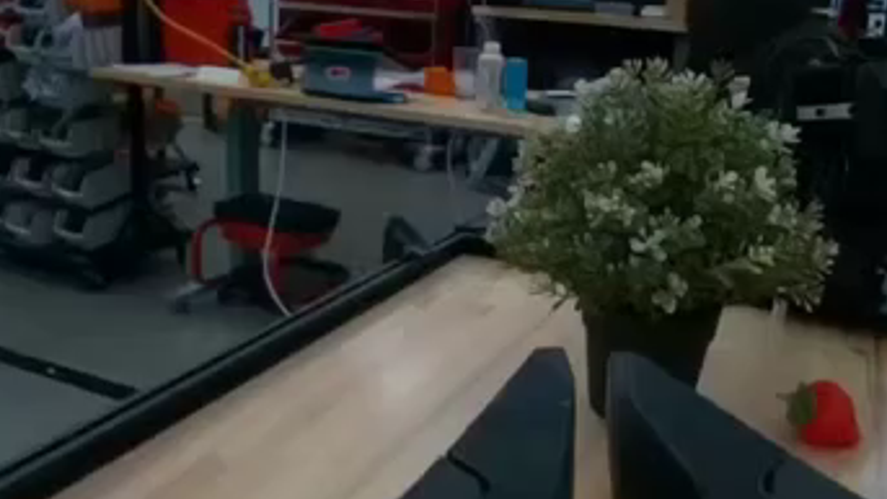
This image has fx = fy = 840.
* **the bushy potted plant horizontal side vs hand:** right
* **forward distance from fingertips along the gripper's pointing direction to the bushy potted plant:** 364 millimeters
